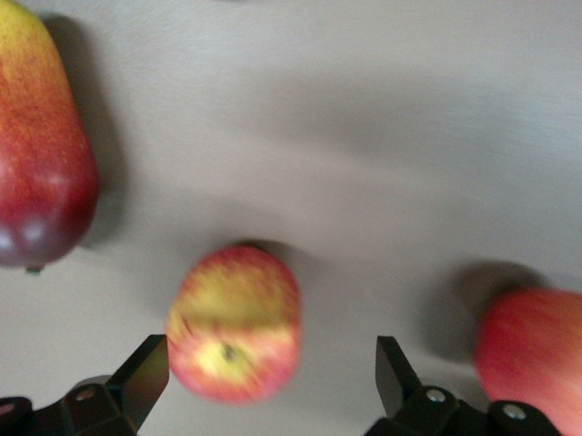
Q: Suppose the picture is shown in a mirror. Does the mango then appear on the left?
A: No
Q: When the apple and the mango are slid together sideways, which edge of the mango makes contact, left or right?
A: Right
